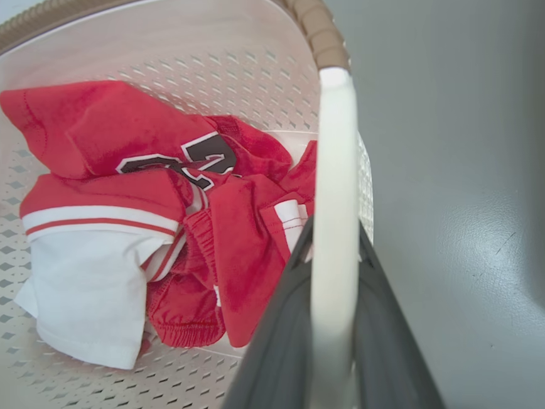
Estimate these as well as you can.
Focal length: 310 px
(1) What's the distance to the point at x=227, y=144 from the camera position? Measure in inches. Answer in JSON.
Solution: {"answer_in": 9.2}
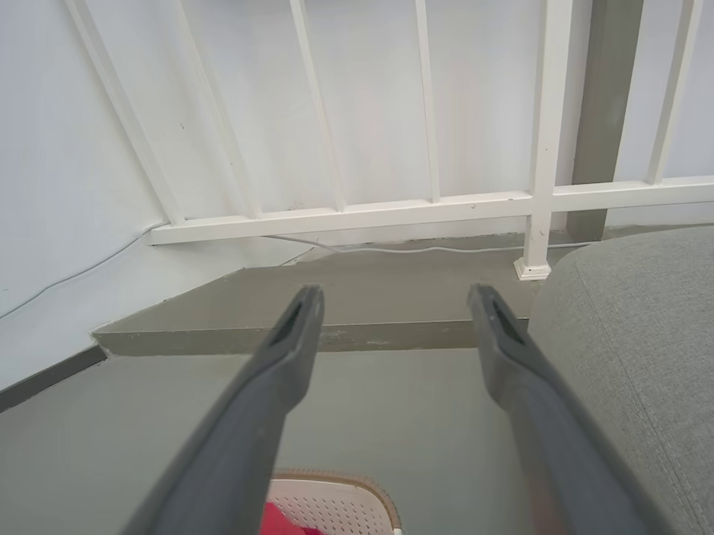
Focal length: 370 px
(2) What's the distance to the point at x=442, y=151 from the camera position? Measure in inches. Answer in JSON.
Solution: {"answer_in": 35.4}
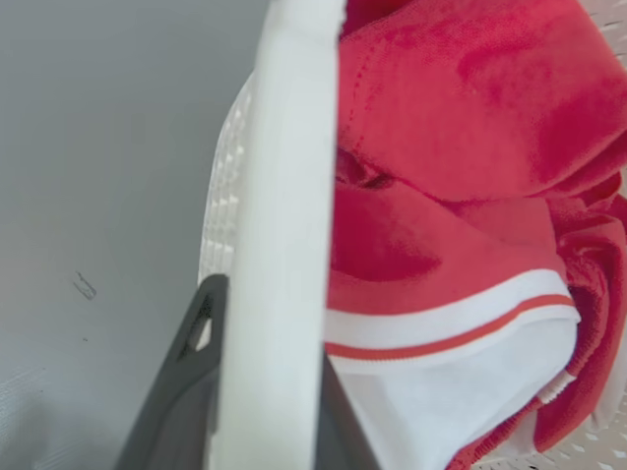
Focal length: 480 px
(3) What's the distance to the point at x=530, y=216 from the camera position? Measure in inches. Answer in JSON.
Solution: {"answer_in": 6.2}
